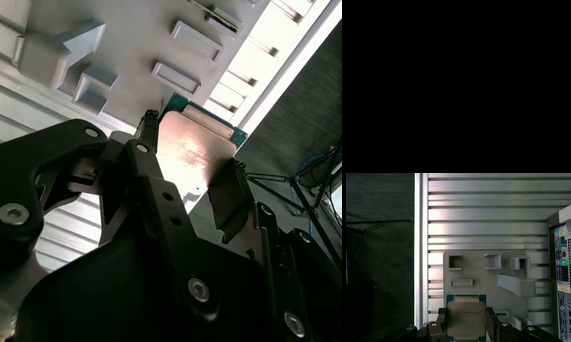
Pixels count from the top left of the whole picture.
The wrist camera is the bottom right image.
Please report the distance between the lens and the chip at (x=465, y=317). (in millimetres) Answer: Estimated at 152mm.
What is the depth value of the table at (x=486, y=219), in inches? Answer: That's 14.8in.
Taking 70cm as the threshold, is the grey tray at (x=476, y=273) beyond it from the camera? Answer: no
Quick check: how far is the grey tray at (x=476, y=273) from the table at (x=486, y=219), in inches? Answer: I get 5.8in.
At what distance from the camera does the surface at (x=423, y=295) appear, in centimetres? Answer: 36.7cm, roughly.
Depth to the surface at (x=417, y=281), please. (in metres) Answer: Roughly 0.367m from the viewpoint.
